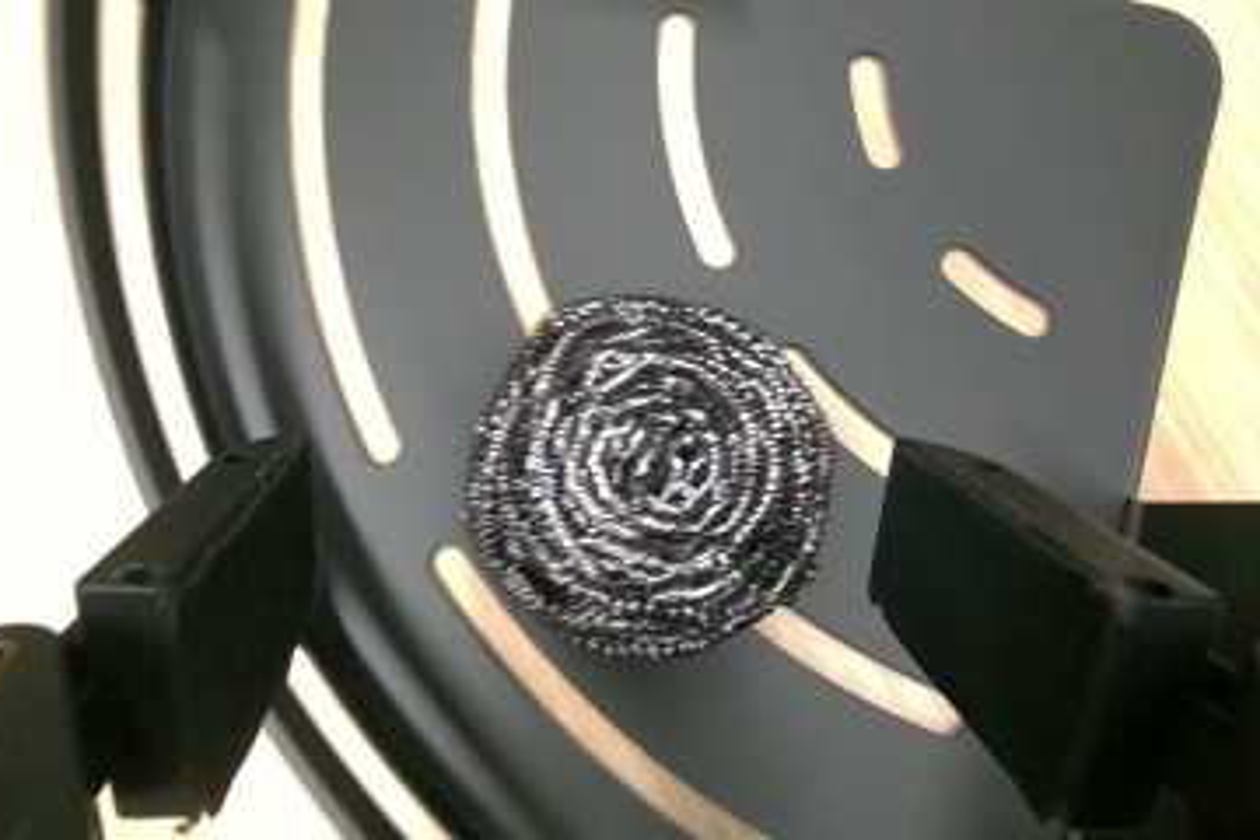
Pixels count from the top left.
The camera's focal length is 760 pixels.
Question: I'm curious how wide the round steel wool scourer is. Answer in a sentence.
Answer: The estimated width of the round steel wool scourer is 56 millimeters.

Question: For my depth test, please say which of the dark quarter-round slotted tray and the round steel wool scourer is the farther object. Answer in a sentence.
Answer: As for the dark quarter-round slotted tray and the round steel wool scourer, the farther away is the dark quarter-round slotted tray.

